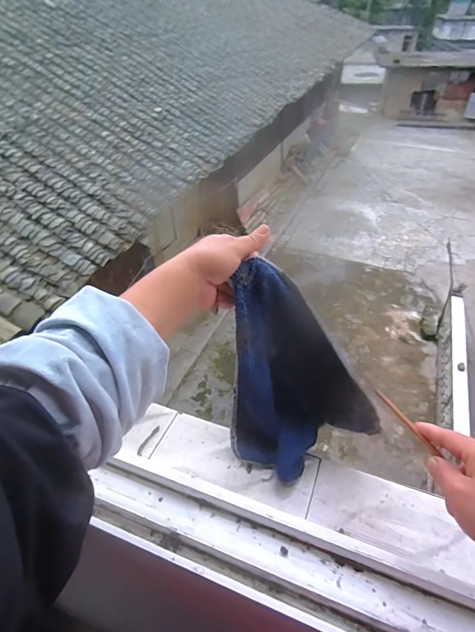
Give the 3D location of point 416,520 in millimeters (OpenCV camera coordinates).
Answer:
(194, 223, 416)

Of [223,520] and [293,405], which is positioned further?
[293,405]

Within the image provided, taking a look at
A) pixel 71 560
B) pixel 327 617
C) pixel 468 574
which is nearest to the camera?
pixel 71 560

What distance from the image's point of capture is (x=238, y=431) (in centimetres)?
47.6

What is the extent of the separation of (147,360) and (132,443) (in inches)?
8.68

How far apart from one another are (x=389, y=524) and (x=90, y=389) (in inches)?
13.80

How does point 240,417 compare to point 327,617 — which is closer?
point 327,617

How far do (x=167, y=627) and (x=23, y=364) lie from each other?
1294 millimetres

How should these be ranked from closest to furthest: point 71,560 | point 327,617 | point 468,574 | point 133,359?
point 71,560, point 133,359, point 327,617, point 468,574

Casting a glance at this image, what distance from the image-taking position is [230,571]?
1.197 feet

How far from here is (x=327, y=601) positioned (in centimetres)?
34.4

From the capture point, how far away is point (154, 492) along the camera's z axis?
428 mm

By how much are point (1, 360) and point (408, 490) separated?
0.443m

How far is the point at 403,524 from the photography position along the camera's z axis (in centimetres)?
41.4

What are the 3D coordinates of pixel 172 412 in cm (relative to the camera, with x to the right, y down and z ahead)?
(-9.1, 13.4, 53.2)

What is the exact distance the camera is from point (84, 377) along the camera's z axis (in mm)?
269

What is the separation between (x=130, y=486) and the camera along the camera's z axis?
0.433 m

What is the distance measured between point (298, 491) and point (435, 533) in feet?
0.482

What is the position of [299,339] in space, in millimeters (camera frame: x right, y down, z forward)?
(73, 28, 450)

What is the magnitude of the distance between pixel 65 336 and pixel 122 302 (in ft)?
0.184

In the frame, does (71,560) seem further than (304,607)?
No

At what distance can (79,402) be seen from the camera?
267 millimetres

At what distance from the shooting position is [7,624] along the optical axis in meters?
0.204
